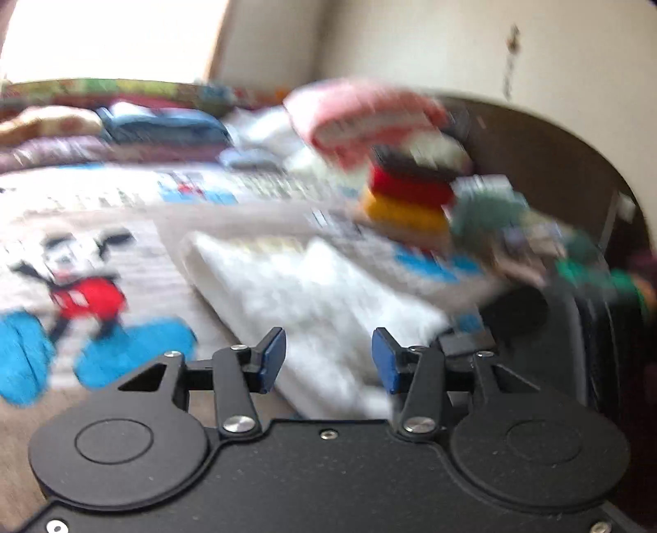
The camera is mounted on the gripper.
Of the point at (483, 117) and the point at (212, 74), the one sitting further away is the point at (212, 74).
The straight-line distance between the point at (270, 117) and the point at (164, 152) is 624 millimetres.
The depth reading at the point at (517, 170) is 1006 millimetres.
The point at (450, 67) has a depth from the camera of 1197 millimetres.
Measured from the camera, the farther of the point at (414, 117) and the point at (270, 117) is the point at (270, 117).
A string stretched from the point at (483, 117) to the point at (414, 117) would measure 351 millimetres.
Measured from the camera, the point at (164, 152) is 1025 millimetres away.
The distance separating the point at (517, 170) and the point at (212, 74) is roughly 1635 millimetres.
